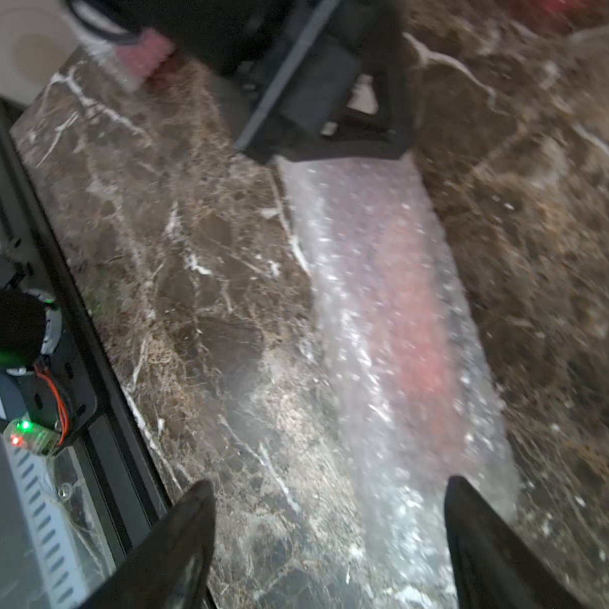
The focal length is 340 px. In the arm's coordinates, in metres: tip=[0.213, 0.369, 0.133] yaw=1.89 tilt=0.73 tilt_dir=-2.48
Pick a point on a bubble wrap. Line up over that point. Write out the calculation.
Bubble wrap: pixel (392, 239)
Going straight down, the gripper lands at: (388, 435)
Error right in the image ≈ 0.012 m
Error up in the image ≈ 0.096 m
Image right, in the arm's axes = (cos(yaw), sin(yaw)) = (cos(1.89), sin(1.89)) = (-0.314, 0.949)
Image up, in the arm's axes = (-sin(yaw), cos(yaw)) = (-0.949, -0.314)
Move = error right × image right + error up × image up = 0.012 × (-0.314, 0.949) + 0.096 × (-0.949, -0.314) = (-0.095, -0.019) m
New position = tip + move = (0.213, 0.369) + (-0.095, -0.019) = (0.118, 0.350) m
Length of the move = √((-0.095)² + (-0.019)²) = 0.097 m
Lined up to begin with (within 0.02 m)? 0.097 ≥ 0.02, so no
